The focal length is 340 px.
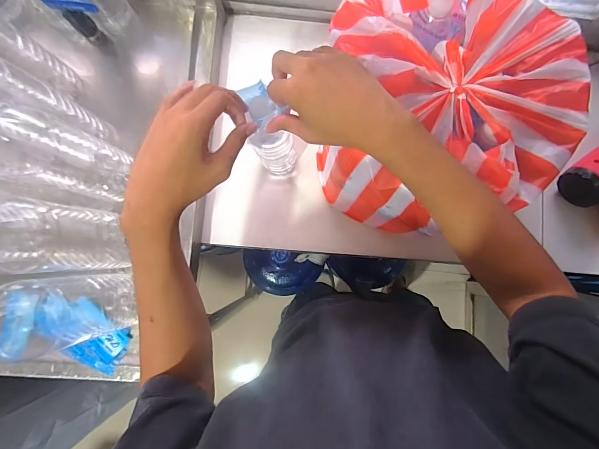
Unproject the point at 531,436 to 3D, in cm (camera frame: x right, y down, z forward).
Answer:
(16.2, 14.8, 22.0)

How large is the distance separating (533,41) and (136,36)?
63.4 centimetres

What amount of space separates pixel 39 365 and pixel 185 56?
54.0cm

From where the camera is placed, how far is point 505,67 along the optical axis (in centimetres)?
37.9

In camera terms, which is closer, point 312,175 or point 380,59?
point 380,59

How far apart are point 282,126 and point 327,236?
267mm

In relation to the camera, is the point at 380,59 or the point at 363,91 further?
the point at 380,59

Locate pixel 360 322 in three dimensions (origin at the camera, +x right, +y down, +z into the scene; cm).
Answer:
(7.8, 12.3, 41.8)

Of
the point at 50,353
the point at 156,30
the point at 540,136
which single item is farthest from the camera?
the point at 156,30

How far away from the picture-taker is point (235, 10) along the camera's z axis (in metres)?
0.635

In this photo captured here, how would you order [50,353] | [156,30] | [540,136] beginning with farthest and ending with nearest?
[156,30], [50,353], [540,136]

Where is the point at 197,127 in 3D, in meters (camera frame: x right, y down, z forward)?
(-0.088, -0.085, 0.306)

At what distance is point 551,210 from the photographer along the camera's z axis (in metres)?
0.560

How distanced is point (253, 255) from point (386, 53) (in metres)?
0.767

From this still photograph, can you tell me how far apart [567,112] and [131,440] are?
0.558 metres

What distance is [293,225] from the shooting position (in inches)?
22.79

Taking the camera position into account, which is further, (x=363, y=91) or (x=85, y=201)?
(x=85, y=201)

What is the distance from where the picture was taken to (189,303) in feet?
1.232

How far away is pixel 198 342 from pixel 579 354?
0.365 m

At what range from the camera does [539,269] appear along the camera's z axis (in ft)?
0.970

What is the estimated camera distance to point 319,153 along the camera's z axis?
58.4 centimetres

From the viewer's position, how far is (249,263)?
1064mm

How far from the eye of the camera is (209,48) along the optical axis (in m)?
0.582
